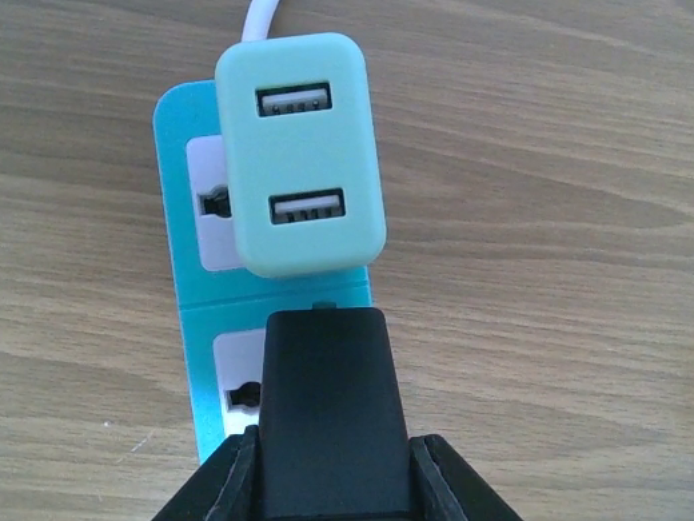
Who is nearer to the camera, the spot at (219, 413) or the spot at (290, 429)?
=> The spot at (290, 429)
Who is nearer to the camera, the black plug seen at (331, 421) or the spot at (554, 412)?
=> The black plug seen at (331, 421)
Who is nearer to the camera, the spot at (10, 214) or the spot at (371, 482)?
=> The spot at (371, 482)
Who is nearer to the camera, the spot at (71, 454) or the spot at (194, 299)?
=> The spot at (194, 299)
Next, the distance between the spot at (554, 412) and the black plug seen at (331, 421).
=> 3.8 inches
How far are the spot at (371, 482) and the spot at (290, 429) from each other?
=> 0.6 inches
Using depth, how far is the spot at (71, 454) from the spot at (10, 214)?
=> 2.9 inches
